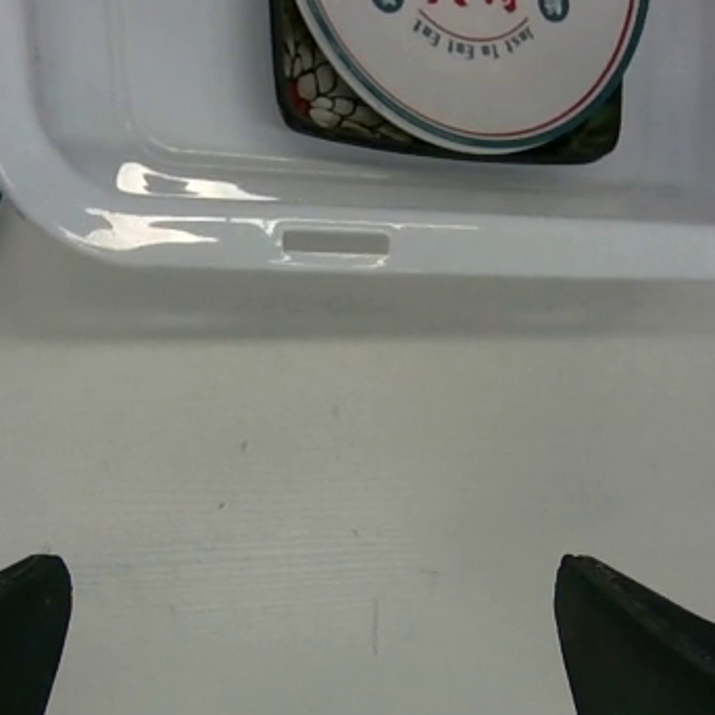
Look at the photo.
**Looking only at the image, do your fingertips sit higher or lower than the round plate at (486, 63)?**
lower

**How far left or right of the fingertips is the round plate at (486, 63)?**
right by 7.7 cm

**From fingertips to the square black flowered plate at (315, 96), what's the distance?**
roughly 29.2 cm

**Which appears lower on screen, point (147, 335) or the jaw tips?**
the jaw tips

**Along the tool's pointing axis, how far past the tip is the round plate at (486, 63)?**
roughly 32.4 cm

